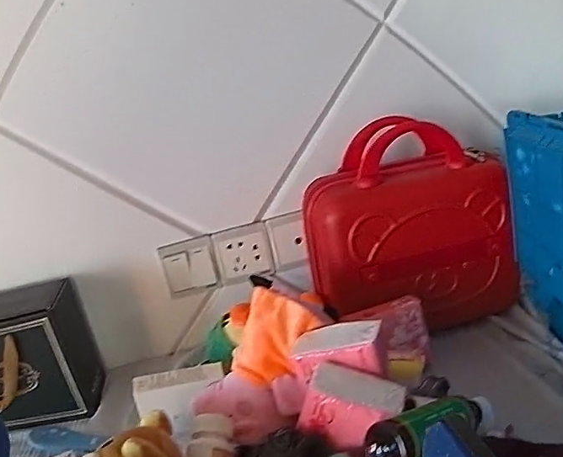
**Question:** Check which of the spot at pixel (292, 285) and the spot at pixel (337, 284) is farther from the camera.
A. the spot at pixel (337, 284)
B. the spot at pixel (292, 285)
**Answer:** B.

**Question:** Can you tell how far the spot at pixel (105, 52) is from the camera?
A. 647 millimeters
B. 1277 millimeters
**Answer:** A.

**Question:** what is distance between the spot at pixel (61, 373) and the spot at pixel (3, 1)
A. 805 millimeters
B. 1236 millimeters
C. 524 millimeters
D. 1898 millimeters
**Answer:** C.

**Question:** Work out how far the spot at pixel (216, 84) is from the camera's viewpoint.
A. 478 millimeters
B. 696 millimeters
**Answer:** B.

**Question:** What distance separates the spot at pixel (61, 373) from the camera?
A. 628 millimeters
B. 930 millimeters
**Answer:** A.

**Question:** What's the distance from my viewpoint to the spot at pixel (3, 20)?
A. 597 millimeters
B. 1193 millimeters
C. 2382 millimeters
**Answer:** A.

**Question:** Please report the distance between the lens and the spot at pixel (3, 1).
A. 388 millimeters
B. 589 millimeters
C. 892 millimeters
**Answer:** B.

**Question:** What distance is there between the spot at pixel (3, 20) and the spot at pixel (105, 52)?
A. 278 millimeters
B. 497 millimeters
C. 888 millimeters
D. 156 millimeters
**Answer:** D.

